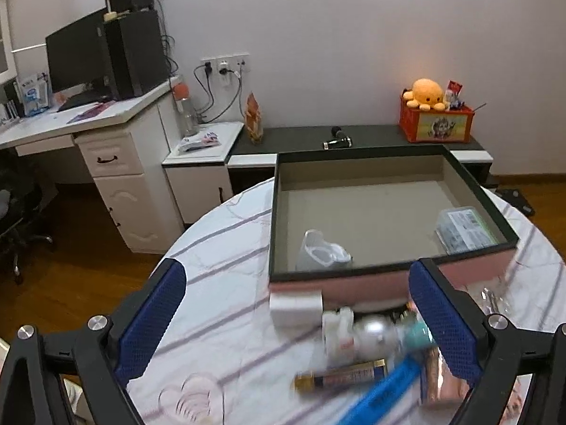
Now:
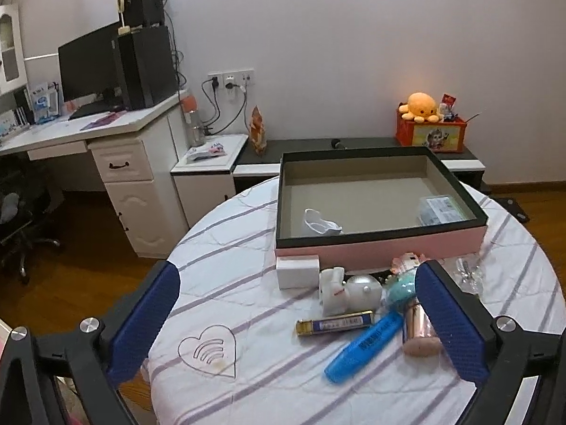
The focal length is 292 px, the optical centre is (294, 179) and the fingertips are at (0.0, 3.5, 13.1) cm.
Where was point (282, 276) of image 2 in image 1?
[277, 316]
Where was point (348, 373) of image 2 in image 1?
out of view
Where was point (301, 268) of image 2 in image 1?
[301, 309]
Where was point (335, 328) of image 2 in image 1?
[340, 383]
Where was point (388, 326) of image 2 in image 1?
[403, 377]
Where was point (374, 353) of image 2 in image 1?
[385, 410]
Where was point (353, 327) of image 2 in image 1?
[362, 381]
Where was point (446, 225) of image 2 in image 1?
[474, 252]
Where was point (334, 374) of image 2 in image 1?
out of view
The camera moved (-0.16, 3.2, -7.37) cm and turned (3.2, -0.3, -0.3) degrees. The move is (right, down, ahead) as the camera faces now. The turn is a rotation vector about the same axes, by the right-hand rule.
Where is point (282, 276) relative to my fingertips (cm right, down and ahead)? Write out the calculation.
In image 1: (277, 316)
Lens distortion: too large to triangulate
Depth by eye ≈ 31.6 cm
Right of the camera ≈ -1.4 cm
Down from the camera ≈ 10.9 cm
From the fingertips = (right, down, depth) − fingertips = (-1.4, 10.9, 31.6) − (0.0, 3.5, 13.1) = (-1.4, 7.4, 18.5) cm
Between the fingers? no
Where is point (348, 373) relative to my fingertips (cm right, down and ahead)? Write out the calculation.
In image 1: out of view, so can't triangulate
Depth by eye ≈ 21.9 cm
Right of the camera ≈ 4.9 cm
Down from the camera ≈ 17.6 cm
From the fingertips = (right, down, depth) − fingertips = (4.9, 17.6, 21.9) − (0.0, 3.5, 13.1) = (4.9, 14.1, 8.8) cm
Between the fingers? no
